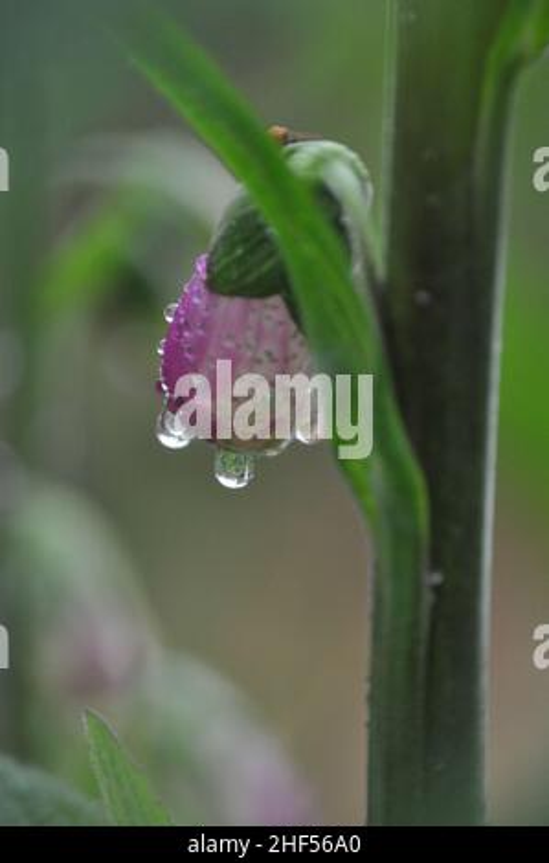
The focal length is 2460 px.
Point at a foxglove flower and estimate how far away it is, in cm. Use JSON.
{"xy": [252, 320], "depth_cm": 17.9}
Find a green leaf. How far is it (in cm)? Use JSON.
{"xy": [122, 779], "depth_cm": 17.4}
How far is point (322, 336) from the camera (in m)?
0.161
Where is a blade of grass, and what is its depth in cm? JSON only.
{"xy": [335, 351], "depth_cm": 16.1}
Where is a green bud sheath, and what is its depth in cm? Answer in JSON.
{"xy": [257, 243], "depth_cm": 17.3}
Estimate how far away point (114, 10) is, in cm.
16.1
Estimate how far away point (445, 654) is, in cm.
16.9
